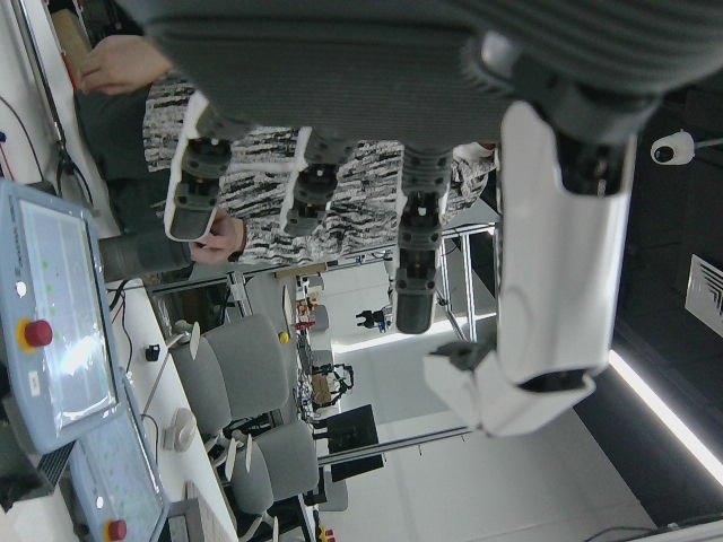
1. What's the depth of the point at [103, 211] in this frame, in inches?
It's 40.2 inches away.
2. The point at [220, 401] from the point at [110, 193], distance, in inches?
About 48.1 inches apart.
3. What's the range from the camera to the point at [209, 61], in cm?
The depth is 8.5 centimeters.
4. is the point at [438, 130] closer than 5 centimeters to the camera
no
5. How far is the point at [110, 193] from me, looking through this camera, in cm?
106.5 centimeters, roughly.
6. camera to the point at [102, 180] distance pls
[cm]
I'd estimate 104.6 centimeters.
